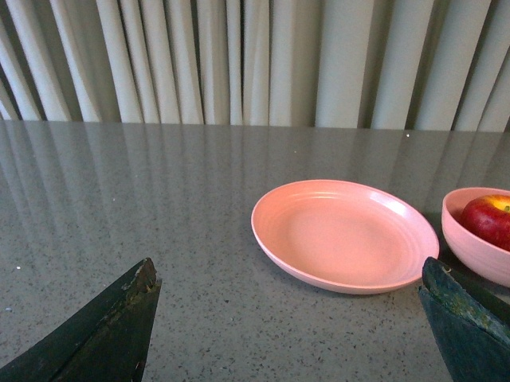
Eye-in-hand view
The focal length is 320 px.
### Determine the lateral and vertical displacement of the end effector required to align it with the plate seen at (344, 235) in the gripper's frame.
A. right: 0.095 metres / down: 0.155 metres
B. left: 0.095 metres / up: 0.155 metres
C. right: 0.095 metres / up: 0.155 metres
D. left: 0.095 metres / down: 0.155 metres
A

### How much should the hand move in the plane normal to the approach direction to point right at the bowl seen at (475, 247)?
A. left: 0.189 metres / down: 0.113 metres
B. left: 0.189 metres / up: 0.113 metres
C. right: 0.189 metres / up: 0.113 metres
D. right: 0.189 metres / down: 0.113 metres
D

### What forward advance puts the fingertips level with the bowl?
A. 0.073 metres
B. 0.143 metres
B

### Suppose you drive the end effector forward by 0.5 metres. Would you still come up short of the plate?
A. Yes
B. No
B

